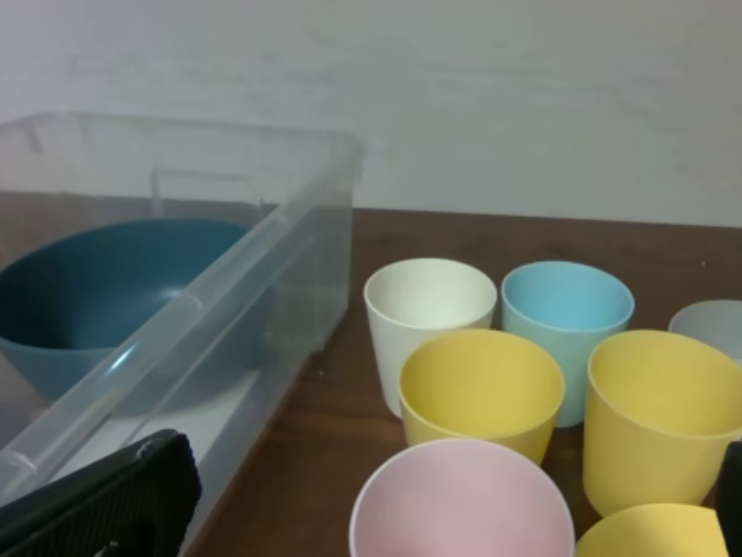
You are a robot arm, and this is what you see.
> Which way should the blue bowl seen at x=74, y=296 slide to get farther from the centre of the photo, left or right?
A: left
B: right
A
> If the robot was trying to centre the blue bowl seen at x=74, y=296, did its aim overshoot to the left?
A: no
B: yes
A
